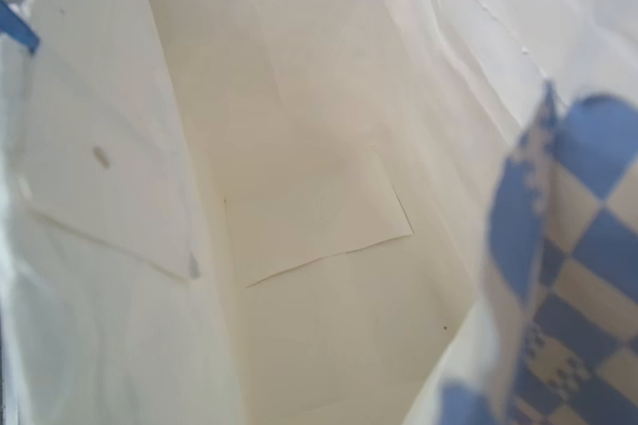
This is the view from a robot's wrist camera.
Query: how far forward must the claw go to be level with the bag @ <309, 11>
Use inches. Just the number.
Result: 7.5
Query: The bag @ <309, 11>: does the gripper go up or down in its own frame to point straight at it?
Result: up
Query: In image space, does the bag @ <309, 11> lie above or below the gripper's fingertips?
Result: above
